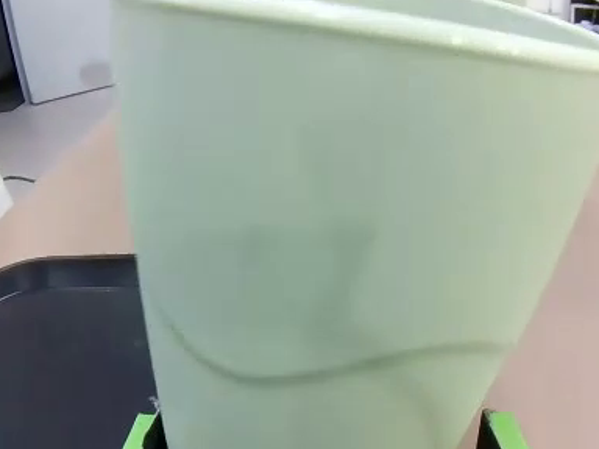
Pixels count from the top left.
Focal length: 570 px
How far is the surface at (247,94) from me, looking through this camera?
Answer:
2.5 in.
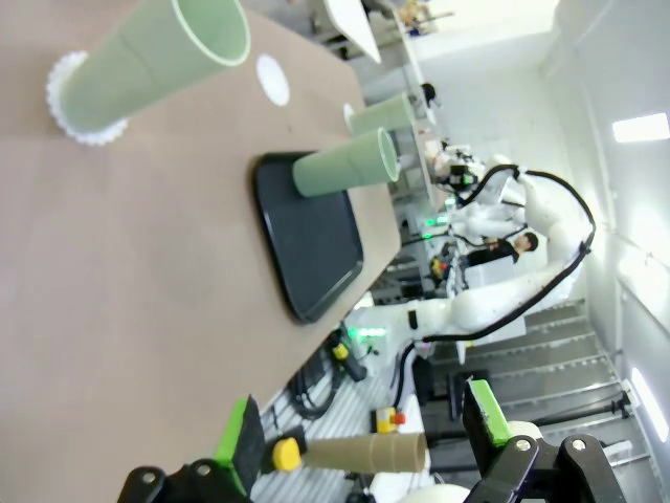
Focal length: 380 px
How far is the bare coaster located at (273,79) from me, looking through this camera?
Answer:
24.3 in.
